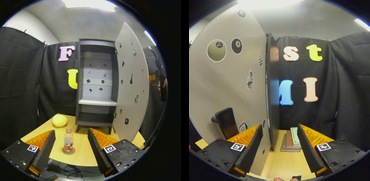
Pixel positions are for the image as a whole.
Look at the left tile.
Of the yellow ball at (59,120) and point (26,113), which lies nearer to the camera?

The yellow ball at (59,120)

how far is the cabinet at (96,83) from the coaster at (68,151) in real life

Approximately 75.4 centimeters

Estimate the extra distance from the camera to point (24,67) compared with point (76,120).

Approximately 14.2 centimeters

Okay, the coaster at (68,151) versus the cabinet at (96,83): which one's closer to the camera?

The coaster

